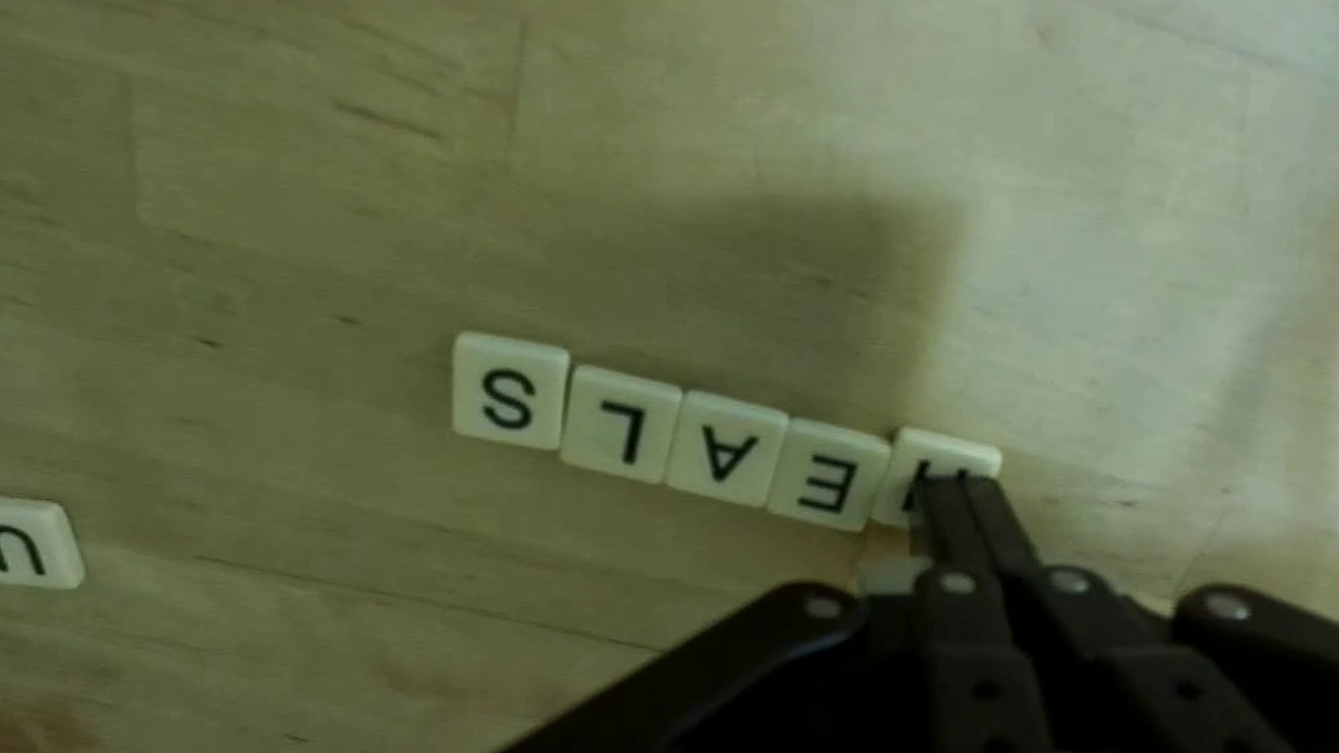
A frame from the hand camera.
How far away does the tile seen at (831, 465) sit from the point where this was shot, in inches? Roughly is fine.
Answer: 7 inches
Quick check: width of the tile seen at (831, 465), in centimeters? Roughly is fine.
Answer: 2 centimeters
